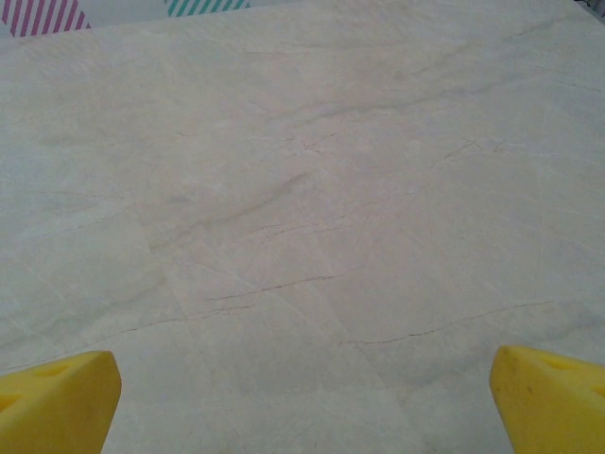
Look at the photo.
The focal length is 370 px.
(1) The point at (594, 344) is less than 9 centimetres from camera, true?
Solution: no
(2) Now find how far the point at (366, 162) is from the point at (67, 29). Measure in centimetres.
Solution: 37.1 centimetres
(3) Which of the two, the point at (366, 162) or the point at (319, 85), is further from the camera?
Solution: the point at (319, 85)
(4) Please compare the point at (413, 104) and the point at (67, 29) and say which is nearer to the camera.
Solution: the point at (413, 104)
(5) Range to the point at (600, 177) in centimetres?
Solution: 19.5 centimetres
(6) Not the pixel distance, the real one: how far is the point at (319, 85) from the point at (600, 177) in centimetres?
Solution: 18.1 centimetres
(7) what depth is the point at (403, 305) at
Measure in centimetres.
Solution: 16.1 centimetres
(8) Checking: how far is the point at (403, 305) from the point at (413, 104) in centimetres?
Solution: 14.9 centimetres
